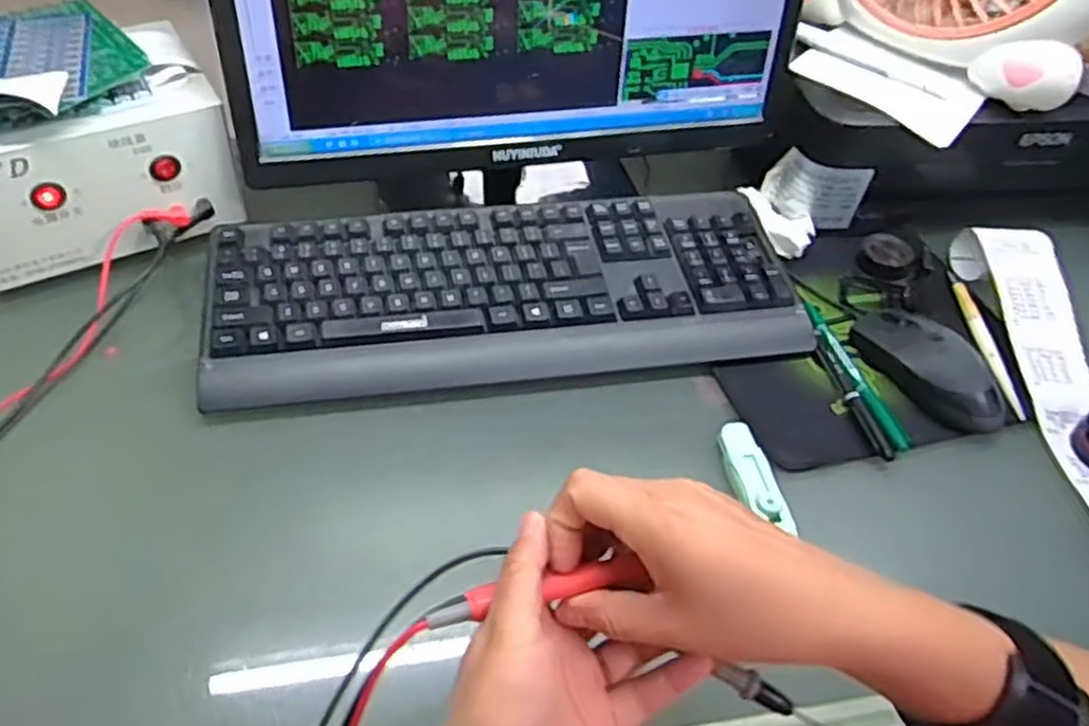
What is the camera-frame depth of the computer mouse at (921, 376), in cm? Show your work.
Opposite edges: (870, 313), (1004, 427)
Actual size across the line of sight ~ 12.5 cm
Apparent size = sqrt((1004 - 870)**2 + (427 - 313)**2) = 176 px
Focal length ~ 790 px
Distance from the camera = focal length * actual size / apparent size = 790 * 12.5 / 176 = 56.1 cm
